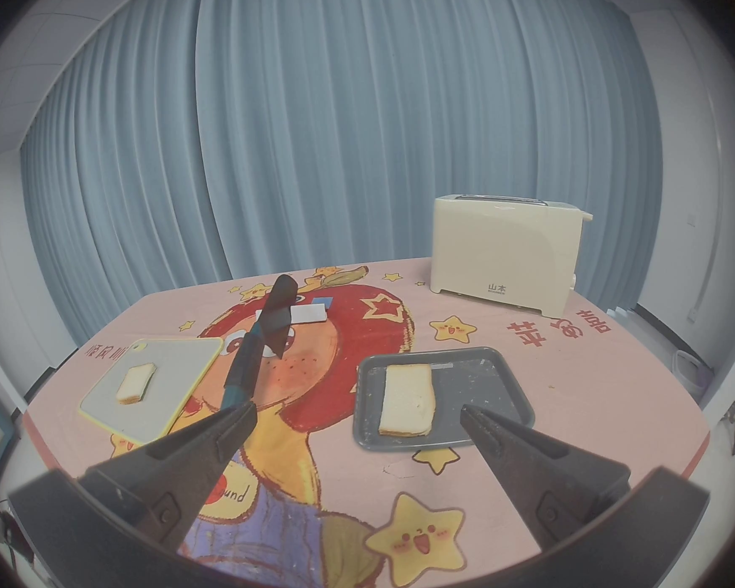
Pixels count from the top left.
Can you estimate how far pixel (497, 450) is from the shallow grey tray seen at (488, 381) in inches? Tell me briefly.

They're about 6.1 inches apart.

Tell me if the pale bread slice seen at (407, 400) is nearer to the camera than 5.1 inches. True or false?

false

Camera-to-pixel (554, 223) range in inches? Tell me briefly.

Pixel (554, 223) sits about 9.1 inches away.

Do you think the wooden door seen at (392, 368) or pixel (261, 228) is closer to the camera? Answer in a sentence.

I can't tell, because I don't see any wooden door.

Measure pixel (241, 481) to pixel (453, 491), straight line. Measure in inches. Tell me briefly.

The distance is about 6.6 inches.

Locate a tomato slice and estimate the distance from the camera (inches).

I'd need a view that shows the tomato slice, and this one doesn't.

